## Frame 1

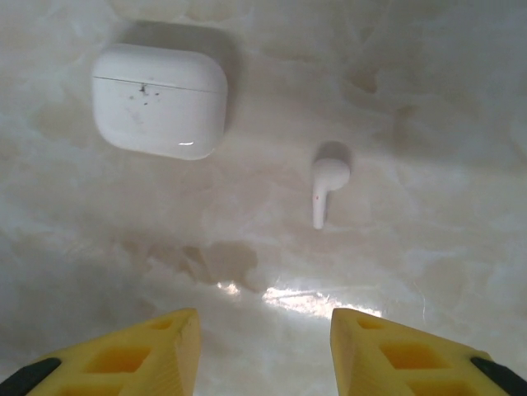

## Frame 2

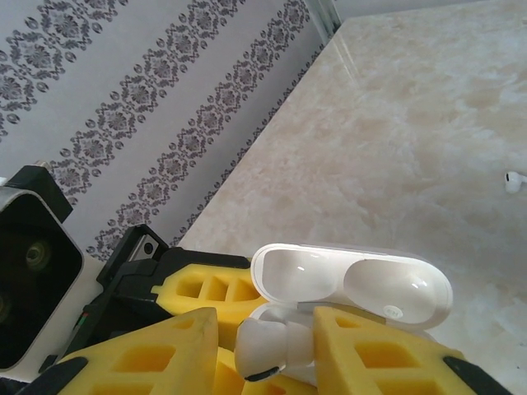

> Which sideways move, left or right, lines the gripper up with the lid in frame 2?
right
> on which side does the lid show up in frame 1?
left
